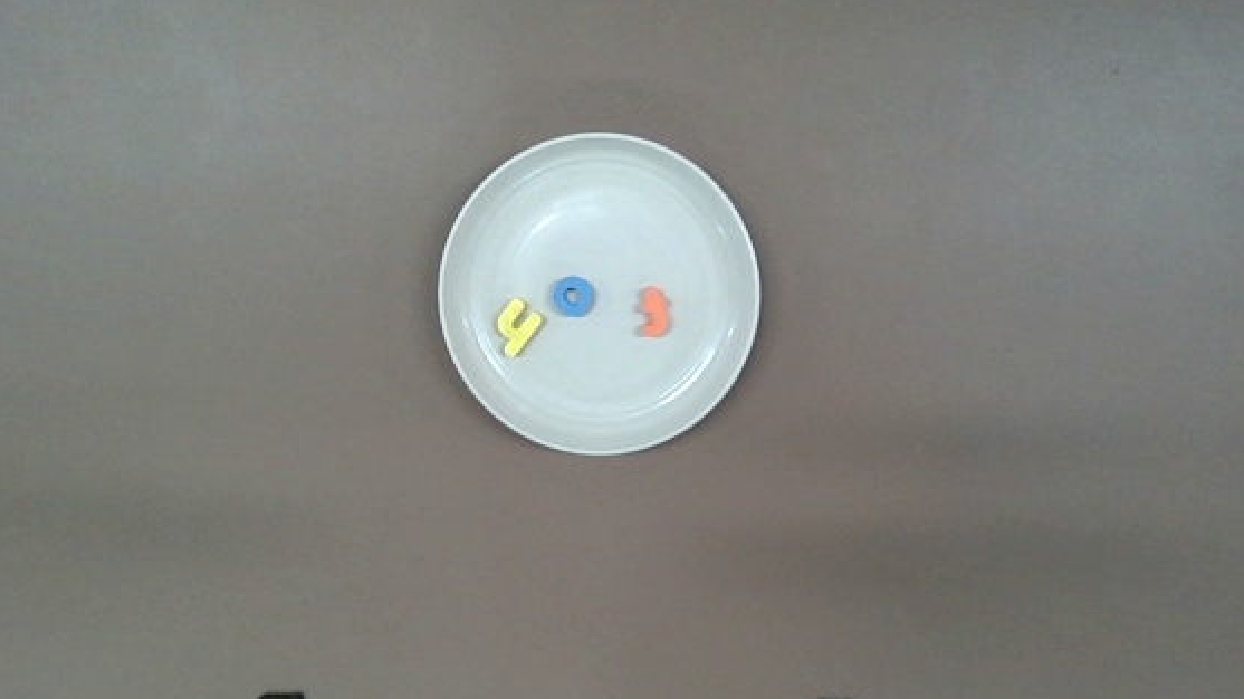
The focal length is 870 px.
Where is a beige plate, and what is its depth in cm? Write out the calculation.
Location: (601, 409)
Opposite edges: (438, 294), (760, 294)
Apparent size = 760 - 438 = 322 px
Actual size ≈ 19.8 cm
Depth = focal length × actual size / apparent size = 870 × 19.8 / 322 = 53.5 cm
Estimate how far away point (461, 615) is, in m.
0.600
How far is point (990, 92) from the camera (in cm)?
53.4
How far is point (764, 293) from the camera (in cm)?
55.7
